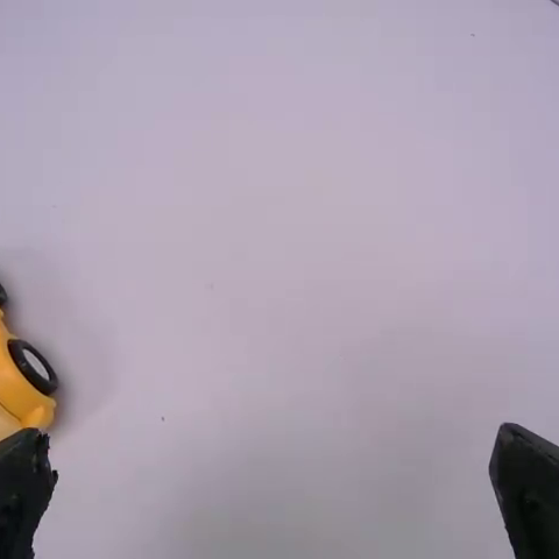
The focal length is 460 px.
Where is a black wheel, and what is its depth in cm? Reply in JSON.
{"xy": [32, 363], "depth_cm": 18.4}
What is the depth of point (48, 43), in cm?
26.6
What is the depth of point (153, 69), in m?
0.259
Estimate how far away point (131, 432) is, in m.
0.190
